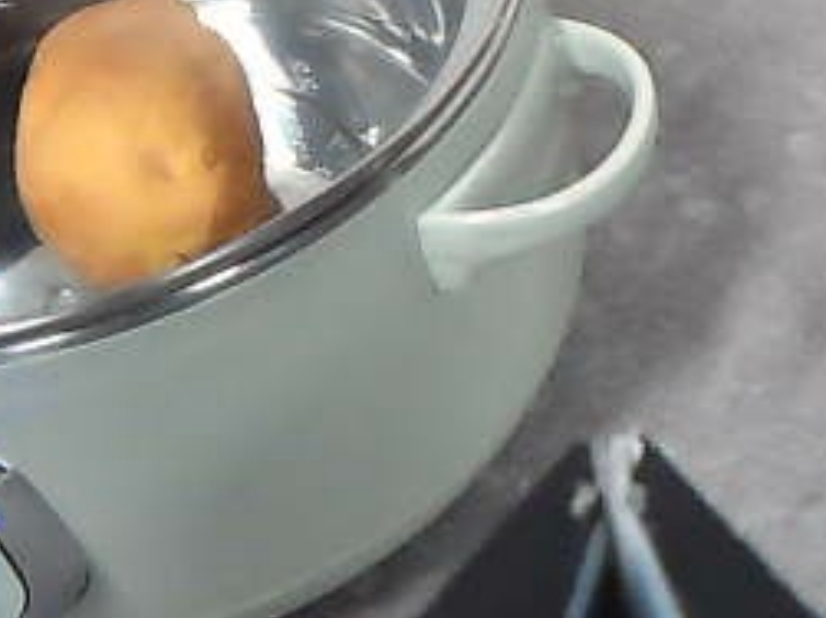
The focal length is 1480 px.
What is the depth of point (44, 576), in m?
0.317
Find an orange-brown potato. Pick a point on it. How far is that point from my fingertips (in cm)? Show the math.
Where the fingertips would meet: at (610, 478), depth ≈ 13.4 cm
Orange-brown potato: at (143, 136), depth ≈ 36.9 cm
Forward = object depth − fingertip depth = 36.9 − 13.4 = 23.5 cm
Right of the fingertips ≈ -11.6 cm
Down from the fingertips ≈ -4.0 cm
Total distance = √(forward² + right² + down²) = √(23.5² + (-11.6)² + (-4.0)²) = 26.5 cm
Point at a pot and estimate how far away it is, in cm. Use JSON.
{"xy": [195, 399], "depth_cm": 30.3}
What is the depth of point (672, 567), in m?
0.103
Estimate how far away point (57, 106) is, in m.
0.374
